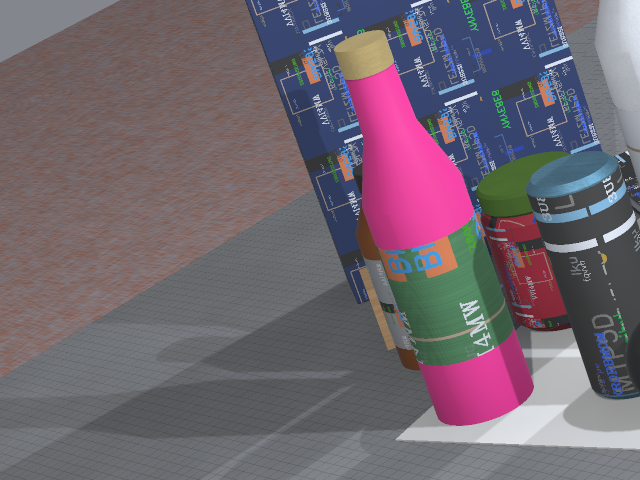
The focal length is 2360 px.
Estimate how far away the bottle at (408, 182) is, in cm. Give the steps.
Physical span ≈ 23.5 cm
Edges: (358, 35), (490, 419)
Span in the image = √((490 − 358)² + (419 − 35)²) = 406 px
Depth = focal length × physical span ÷ span in the image = 2360 × 23.5 ÷ 406 = 136.6 cm
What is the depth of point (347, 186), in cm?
158.0
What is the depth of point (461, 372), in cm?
135.5
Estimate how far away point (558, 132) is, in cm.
158.7
